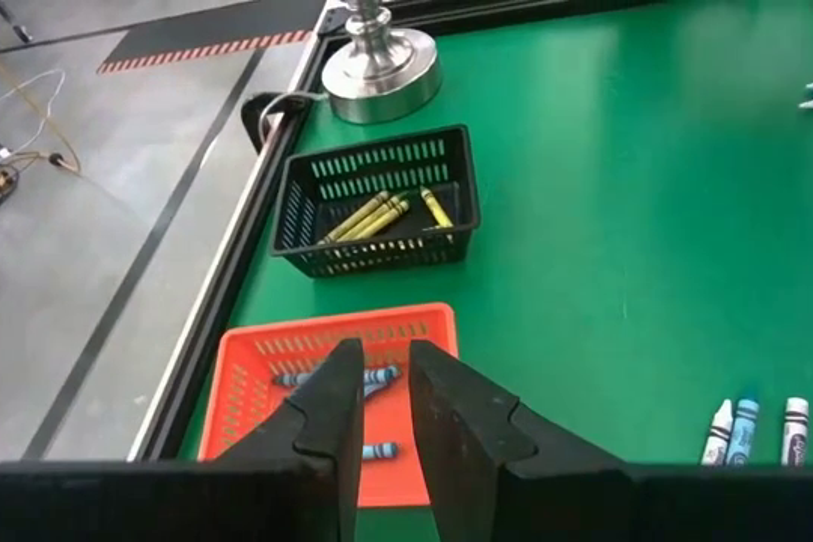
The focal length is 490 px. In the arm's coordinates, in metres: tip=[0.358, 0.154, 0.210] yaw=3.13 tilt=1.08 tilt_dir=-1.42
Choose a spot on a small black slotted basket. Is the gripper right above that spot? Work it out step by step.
Small black slotted basket: at (333, 179)
Spot straight below the gripper: below the image
Offset right in the image: about -0.072 m
Offset up in the image: about 0.291 m
Image right, in the arm's axes = (cos(yaw), sin(yaw)) = (cos(3.13), sin(3.13)) = (-1.000, 0.012)
Image up, in the arm's axes = (-sin(yaw), cos(yaw)) = (-0.012, -1.000)
Move = offset right * image right + offset up * image up = -0.072 * (-1.000, 0.012) + 0.291 * (-0.012, -1.000) = (0.069, -0.292) m
Goal = tip + move = (0.358, 0.154) + (0.069, -0.292) = (0.427, -0.138) m
Length of the move = sqrt(0.069^2 + (-0.292)^2) = 0.300 m
Lined up (within 0.02 m)? 0.300 >= 0.02, so no
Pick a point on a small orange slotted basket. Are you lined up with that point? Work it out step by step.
Small orange slotted basket: at (264, 351)
Spot straight below the gripper: below the image
Offset right in the image: about -0.119 m
Offset up in the image: about 0.121 m
Image right, in the arm's axes = (cos(yaw), sin(yaw)) = (cos(3.13), sin(3.13)) = (-1.000, 0.012)
Image up, in the arm's axes = (-sin(yaw), cos(yaw)) = (-0.012, -1.000)
Move = offset right * image right + offset up * image up = -0.119 * (-1.000, 0.012) + 0.121 * (-0.012, -1.000) = (0.118, -0.122) m
Goal = tip + move = (0.358, 0.154) + (0.118, -0.122) = (0.476, 0.032) m
Length of the move = sqrt(0.118^2 + (-0.122)^2) = 0.170 m
Lined up (within 0.02 m)? 0.170 >= 0.02, so no
